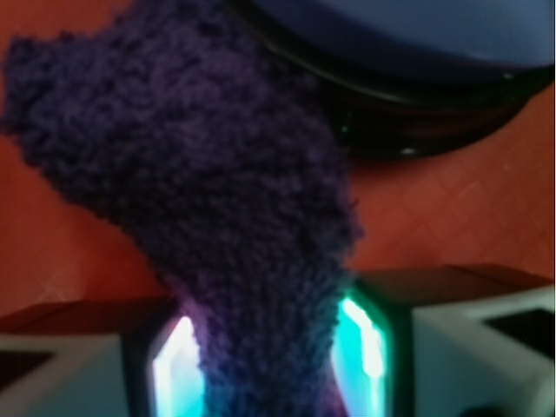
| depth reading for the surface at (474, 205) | 76 mm |
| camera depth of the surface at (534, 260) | 78 mm |
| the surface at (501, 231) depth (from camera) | 77 mm |
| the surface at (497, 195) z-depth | 76 mm |
